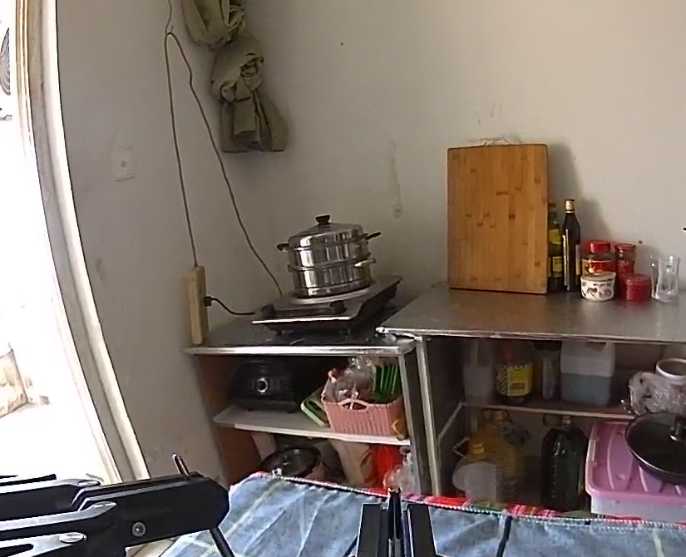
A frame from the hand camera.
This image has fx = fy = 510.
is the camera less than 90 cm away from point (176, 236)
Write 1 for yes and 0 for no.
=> 0
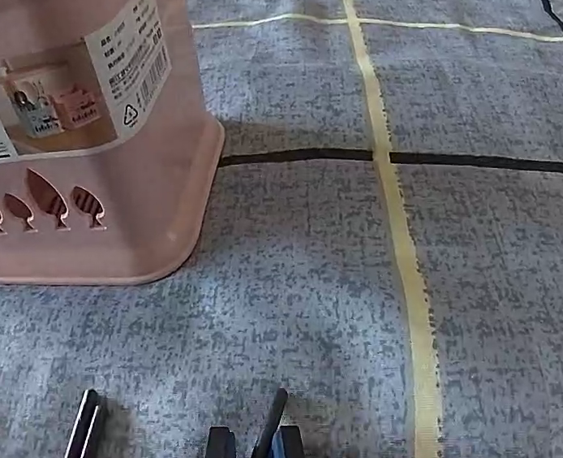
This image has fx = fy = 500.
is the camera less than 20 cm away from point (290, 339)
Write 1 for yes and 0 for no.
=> 1
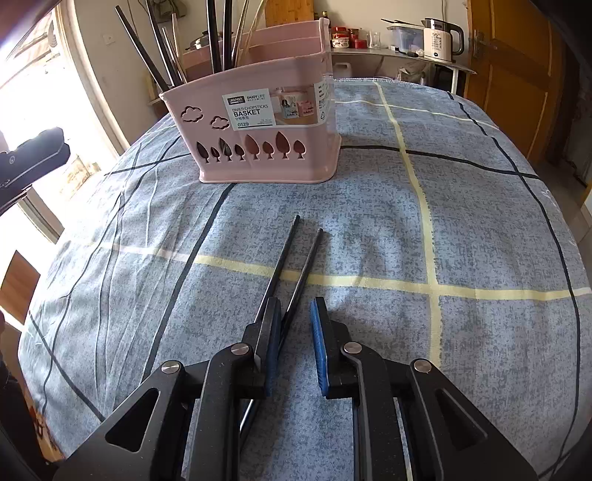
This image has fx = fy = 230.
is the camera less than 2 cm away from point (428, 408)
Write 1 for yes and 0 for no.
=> 0
